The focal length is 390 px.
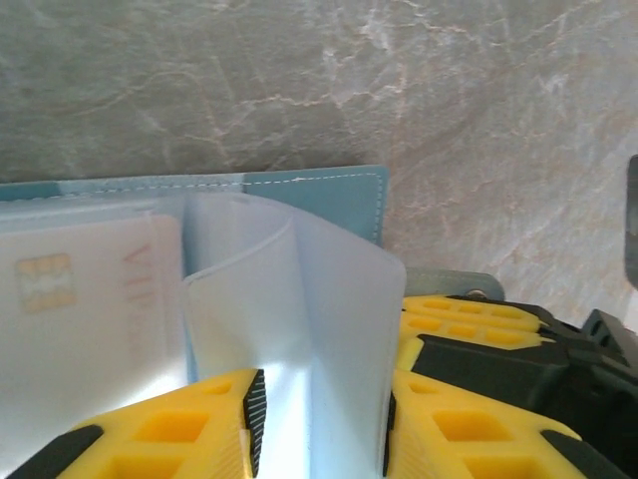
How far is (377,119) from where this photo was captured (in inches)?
5.47

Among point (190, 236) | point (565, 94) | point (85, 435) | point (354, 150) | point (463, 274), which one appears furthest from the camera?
point (565, 94)

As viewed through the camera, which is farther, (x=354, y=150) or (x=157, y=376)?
(x=354, y=150)

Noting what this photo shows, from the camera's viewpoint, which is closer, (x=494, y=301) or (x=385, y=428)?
(x=385, y=428)

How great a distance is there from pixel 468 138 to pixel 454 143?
0.035 feet

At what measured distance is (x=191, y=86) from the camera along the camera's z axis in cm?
9.7

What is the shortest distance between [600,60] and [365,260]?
0.256m

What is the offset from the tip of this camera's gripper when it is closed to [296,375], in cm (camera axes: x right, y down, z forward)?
(-0.6, 0.0, 0.7)

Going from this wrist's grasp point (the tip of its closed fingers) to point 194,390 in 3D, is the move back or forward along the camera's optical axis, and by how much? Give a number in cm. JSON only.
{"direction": "back", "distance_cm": 1.7}

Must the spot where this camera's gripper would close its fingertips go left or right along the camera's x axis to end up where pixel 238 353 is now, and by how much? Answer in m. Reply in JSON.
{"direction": "left", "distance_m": 0.020}

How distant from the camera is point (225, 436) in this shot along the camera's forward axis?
0.204 ft

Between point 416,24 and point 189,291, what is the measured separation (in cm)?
11.9

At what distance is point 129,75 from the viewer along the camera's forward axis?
88 mm

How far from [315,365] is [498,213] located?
160 mm

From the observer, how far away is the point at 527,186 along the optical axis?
227 mm

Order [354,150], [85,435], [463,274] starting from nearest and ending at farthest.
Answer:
[85,435] → [354,150] → [463,274]

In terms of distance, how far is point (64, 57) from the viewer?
0.263 ft

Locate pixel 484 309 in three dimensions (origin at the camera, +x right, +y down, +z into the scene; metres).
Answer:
(0.064, 0.026, 0.145)

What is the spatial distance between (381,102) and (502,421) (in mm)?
107

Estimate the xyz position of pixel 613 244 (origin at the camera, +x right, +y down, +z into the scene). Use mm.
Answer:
(291, 4, 377)

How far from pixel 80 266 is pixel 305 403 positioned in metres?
0.065

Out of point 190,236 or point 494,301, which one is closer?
point 190,236

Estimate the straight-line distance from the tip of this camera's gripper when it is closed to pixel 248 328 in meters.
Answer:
0.022

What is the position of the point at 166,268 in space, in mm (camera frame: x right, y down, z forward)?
(-38, 7, 102)

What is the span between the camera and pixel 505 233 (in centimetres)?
22.7

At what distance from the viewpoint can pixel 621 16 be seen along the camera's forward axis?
0.241 m

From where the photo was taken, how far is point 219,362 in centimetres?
10.0
